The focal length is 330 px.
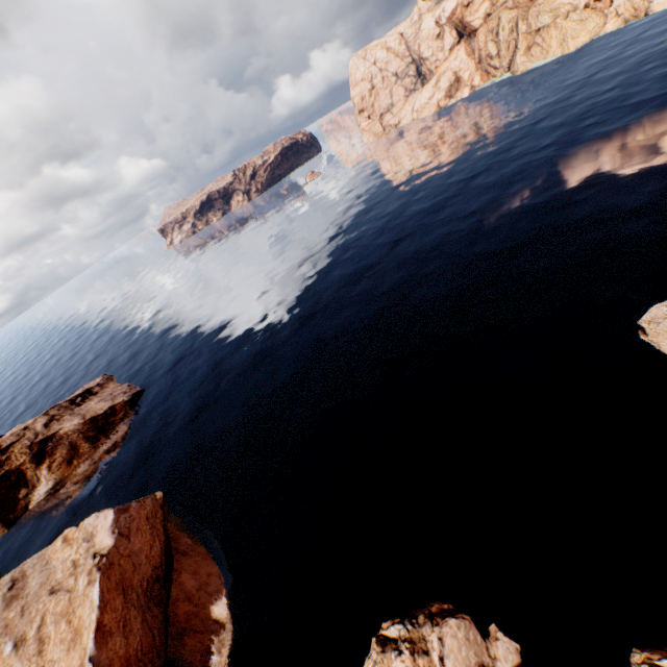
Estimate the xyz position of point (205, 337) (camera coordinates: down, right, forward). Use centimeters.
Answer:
(70, -2464, 6438)

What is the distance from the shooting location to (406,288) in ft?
145

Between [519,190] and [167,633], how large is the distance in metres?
63.8

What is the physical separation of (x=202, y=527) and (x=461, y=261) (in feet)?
135

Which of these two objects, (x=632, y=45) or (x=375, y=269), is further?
(x=632, y=45)

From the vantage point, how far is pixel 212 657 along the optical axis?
73.8 feet

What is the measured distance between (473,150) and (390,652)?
8122 centimetres

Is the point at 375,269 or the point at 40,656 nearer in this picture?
the point at 40,656

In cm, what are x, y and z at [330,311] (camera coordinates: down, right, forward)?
(-330, -38, 4916)

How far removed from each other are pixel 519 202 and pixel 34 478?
80133mm

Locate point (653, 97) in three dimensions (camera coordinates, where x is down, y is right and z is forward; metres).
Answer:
(-35.79, 48.59, 50.56)

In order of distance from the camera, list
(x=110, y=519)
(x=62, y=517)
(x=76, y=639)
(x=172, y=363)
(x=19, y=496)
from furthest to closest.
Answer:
(x=172, y=363) → (x=19, y=496) → (x=62, y=517) → (x=110, y=519) → (x=76, y=639)

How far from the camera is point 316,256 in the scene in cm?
6819

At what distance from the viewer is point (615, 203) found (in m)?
37.0

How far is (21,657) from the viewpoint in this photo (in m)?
22.3

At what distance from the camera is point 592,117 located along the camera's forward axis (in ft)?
182

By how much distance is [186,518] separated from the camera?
3269 cm

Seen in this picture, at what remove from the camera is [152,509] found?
29266 mm

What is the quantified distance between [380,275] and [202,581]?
1605 inches

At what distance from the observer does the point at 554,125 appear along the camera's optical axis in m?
60.2

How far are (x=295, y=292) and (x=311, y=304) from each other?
7706 mm

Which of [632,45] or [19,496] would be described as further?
[632,45]

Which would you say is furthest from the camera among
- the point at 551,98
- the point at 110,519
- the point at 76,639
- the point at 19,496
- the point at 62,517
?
the point at 551,98
